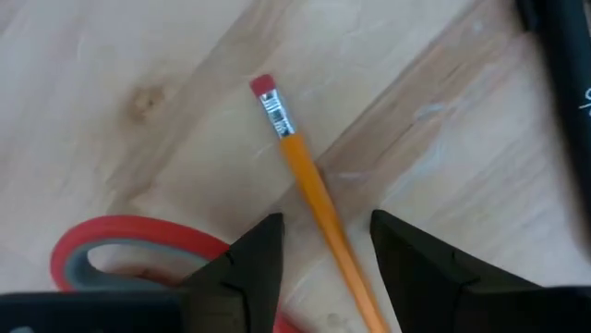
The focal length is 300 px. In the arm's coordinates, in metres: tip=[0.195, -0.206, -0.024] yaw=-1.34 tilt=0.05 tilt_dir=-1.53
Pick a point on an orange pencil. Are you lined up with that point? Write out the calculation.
Orange pencil: at (309, 185)
Spot straight below the gripper: (325, 221)
Offset right in the image ≈ -0.007 m
Offset up in the image ≈ 0.021 m
Image right, in the arm's axes = (cos(yaw), sin(yaw)) = (cos(-1.34), sin(-1.34)) = (0.229, -0.973)
Image up, in the arm's axes = (-sin(yaw), cos(yaw)) = (0.973, 0.229)
Move = offset right × image right + offset up × image up = -0.007 × (0.229, -0.973) + 0.021 × (0.973, 0.229) = (0.019, 0.012) m
Target = tip + move = (0.195, -0.206) + (0.019, 0.012) = (0.214, -0.194) m
Length of the move = √(0.019² + 0.012²) = 0.022 m
Lined up (within 0.02 m)? 0.022 ≥ 0.02, so no
